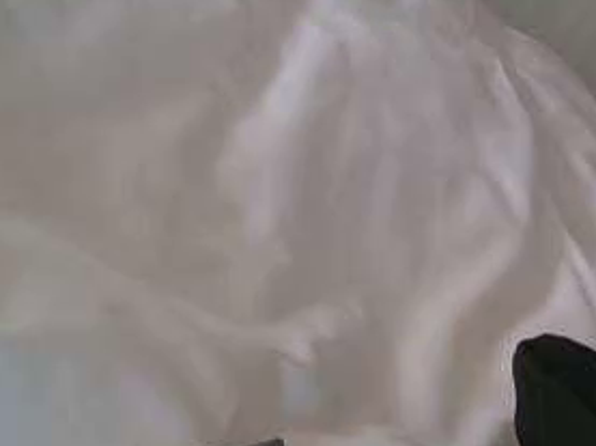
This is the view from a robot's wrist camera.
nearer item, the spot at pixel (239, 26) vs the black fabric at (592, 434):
the black fabric at (592, 434)
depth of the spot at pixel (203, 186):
0.348 metres
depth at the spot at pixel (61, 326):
0.211 metres
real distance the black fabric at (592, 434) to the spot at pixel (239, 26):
0.348 metres
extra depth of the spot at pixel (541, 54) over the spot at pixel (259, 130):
0.851 metres
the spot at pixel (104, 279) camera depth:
0.245 metres
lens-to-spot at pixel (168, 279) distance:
0.281 metres
